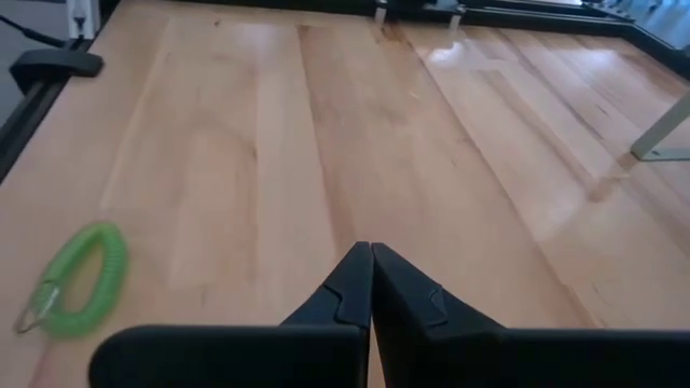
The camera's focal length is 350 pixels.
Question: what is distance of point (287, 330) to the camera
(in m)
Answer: 0.04 m.

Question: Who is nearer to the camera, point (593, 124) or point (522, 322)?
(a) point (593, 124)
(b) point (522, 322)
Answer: b

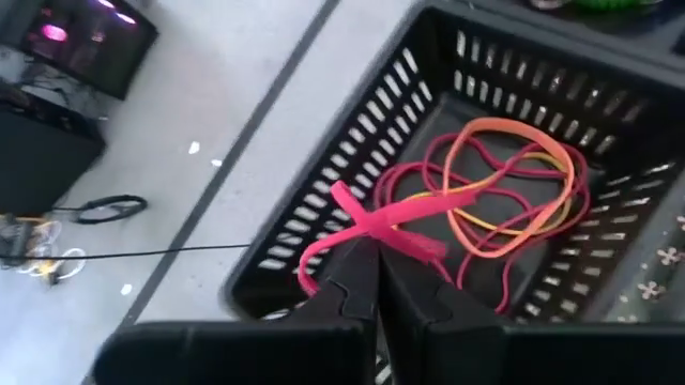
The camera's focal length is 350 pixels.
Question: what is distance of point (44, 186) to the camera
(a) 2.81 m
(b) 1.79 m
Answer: b

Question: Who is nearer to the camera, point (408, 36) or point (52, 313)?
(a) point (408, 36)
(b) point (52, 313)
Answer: a

